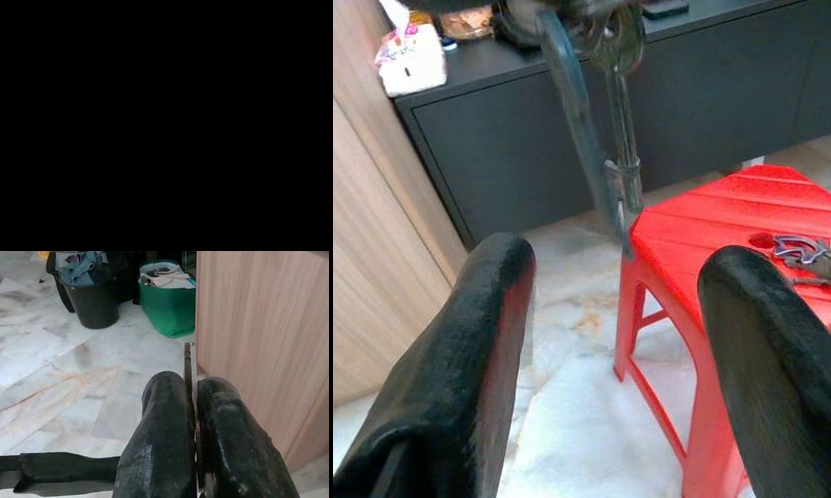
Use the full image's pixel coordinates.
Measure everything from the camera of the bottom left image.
Depth to the wooden cabinet located at (289, 306), please. Use centimeters.
59.8 centimeters

What distance separates the wooden cabinet located at (289, 306) from pixel (305, 403), in centimeters?
24.0 centimeters

As seen in the photo, which lies farther from the camera: pixel (310, 455) or pixel (294, 494)?
Pixel (310, 455)

Which is at less depth: pixel (242, 323) or pixel (166, 377)?
Pixel (166, 377)

I need to know if pixel (270, 361) is closer than 30 centimeters to the camera.
Nope

What's the distance between pixel (310, 455) and pixel (294, 494), in centimeters?
95.0 centimeters

Determine whether pixel (279, 379) is positioned at a distance of less than 120 centimeters from the camera.
Yep

